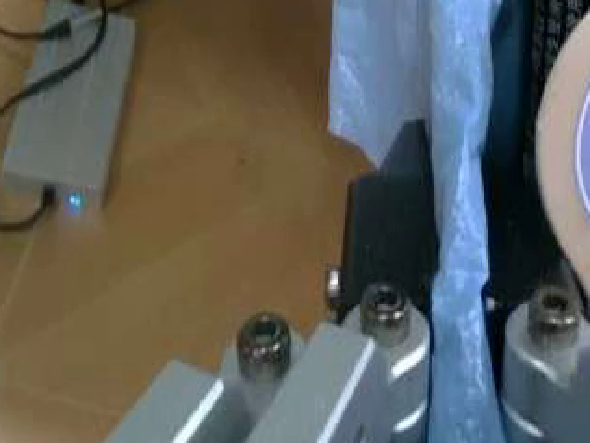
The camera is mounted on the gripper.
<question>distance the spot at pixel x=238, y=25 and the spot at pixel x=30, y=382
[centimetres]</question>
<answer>57.1 cm.</answer>
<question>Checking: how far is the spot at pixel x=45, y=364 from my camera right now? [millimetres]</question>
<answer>899 mm.</answer>
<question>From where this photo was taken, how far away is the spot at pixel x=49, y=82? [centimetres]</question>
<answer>99.2 cm.</answer>
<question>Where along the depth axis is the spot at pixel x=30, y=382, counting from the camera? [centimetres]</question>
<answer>88.8 cm.</answer>
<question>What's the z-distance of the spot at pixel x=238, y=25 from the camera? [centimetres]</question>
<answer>115.4 cm.</answer>
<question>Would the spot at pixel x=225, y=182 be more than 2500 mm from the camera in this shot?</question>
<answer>No.</answer>
